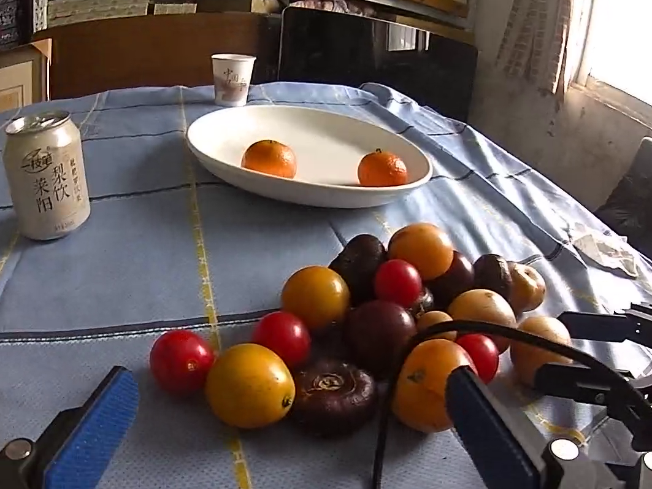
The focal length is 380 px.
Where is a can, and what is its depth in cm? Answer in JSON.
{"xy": [42, 153], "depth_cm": 21.0}
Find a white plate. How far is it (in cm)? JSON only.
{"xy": [328, 142], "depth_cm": 45.8}
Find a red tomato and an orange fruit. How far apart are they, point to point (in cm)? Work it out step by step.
Red tomato: pixel (181, 358), depth ≈ 15.7 cm
Orange fruit: pixel (267, 156), depth ≈ 30.1 cm
Offset in the image plane ≈ 13.4 cm
Depth offset = 30.1 - 15.7 = 14.4 cm
Distance = √(offset in the image plane² + depth offset²) = √(13.4² + 14.4²) = 19.7 cm
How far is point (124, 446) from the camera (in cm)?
14.1
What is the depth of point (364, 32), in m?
1.260
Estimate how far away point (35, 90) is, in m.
0.988
